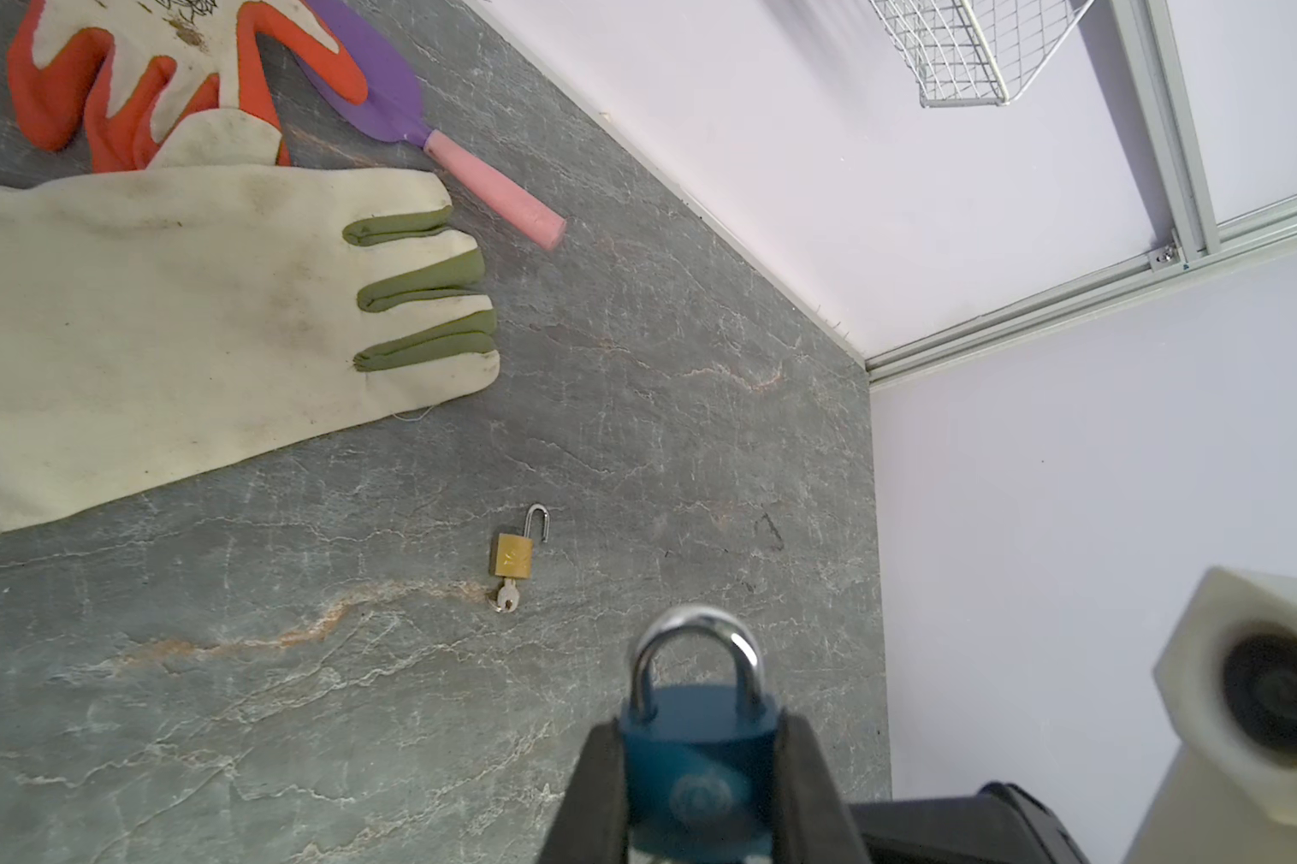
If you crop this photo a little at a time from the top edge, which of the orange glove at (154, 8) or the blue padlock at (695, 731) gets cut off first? the orange glove
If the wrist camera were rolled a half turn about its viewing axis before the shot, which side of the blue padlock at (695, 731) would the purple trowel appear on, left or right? right
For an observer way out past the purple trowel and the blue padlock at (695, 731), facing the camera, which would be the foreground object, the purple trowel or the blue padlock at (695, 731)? the purple trowel
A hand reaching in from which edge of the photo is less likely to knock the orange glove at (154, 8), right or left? right
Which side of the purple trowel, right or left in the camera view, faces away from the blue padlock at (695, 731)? left
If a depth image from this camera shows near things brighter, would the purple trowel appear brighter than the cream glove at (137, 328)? no
